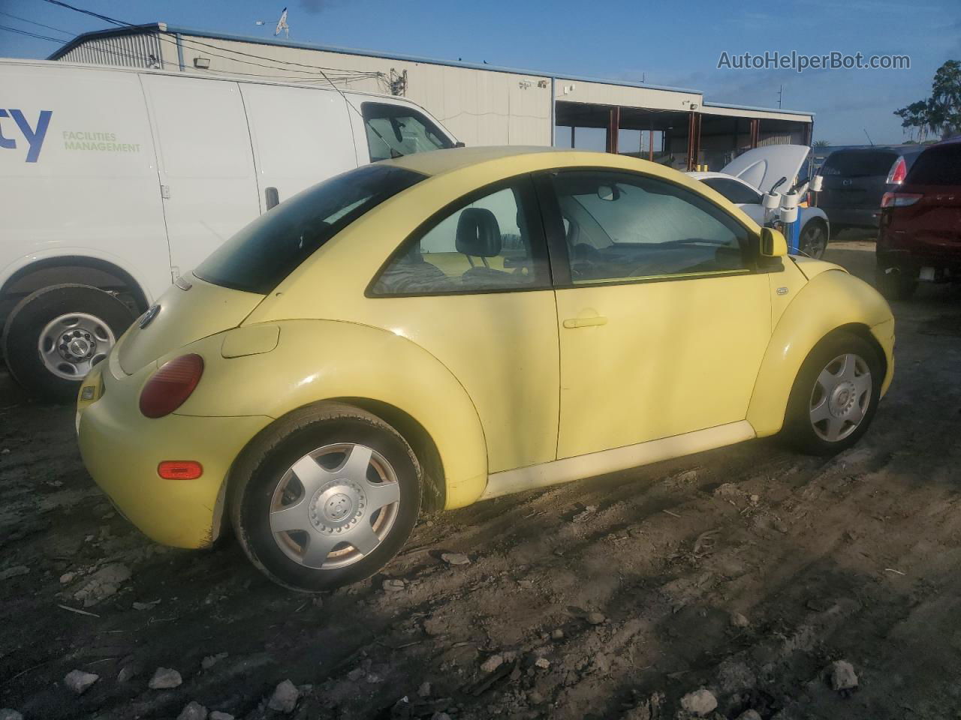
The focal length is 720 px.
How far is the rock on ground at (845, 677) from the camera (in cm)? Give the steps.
Opposite edges: (843, 659), (843, 691)
Physical span ≈ 9.6 cm
Span in the image = 691 - 659 = 32 px
Depth = focal length * physical span / span in the image = 720 * 9.6 / 32 = 216.0 cm
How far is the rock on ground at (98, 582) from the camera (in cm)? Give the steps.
Opposite edges: (79, 602), (127, 566)
Physical span ≈ 23.1 cm
Span in the image = sqrt((127 - 79)^2 + (602 - 566)^2) = 60 px
Depth = focal length * physical span / span in the image = 720 * 23.1 / 60 = 277.2 cm
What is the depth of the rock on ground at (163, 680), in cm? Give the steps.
Opposite edges: (148, 682), (182, 681)
Physical span ≈ 10.6 cm
Span in the image = sqrt((182 - 148)^2 + (682 - 681)^2) = 34 px
Depth = focal length * physical span / span in the image = 720 * 10.6 / 34 = 224.5 cm
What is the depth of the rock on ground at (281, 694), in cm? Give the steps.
Opposite edges: (291, 681), (273, 710)
Physical span ≈ 10.3 cm
Span in the image = sqrt((291 - 273)^2 + (710 - 681)^2) = 34 px
Depth = focal length * physical span / span in the image = 720 * 10.3 / 34 = 218.1 cm
